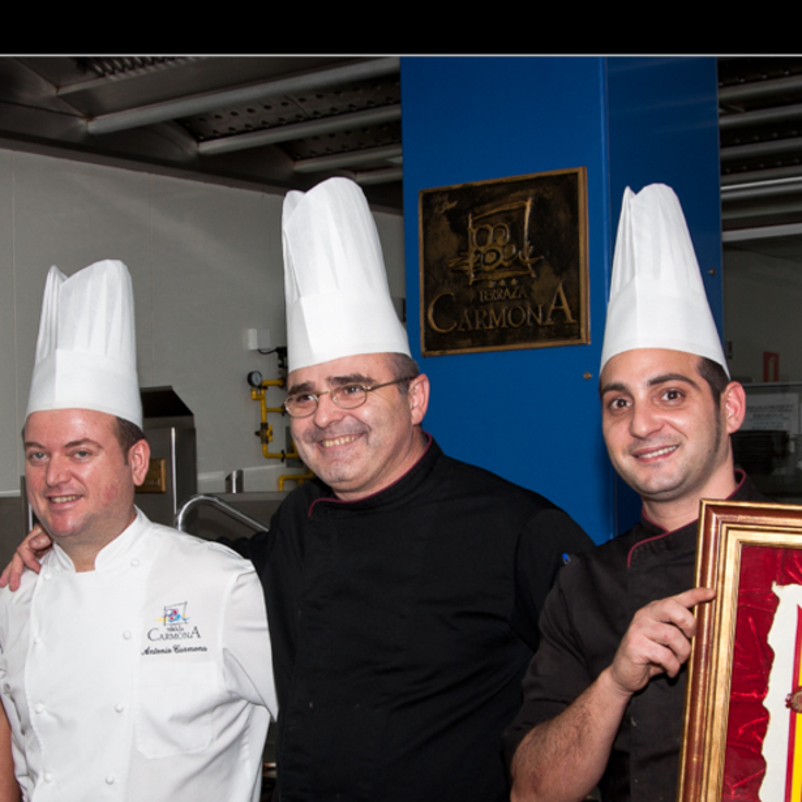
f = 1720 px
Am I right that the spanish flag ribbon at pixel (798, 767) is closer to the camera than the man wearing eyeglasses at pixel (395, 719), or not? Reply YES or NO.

YES.

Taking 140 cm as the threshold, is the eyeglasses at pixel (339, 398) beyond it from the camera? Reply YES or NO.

YES.

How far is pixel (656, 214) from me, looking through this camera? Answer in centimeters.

Approximately 206.8 cm.

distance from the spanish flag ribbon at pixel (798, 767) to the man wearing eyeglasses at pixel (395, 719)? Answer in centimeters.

Approximately 56.6 cm.

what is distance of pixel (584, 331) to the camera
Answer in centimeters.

Approximately 275.1 cm.

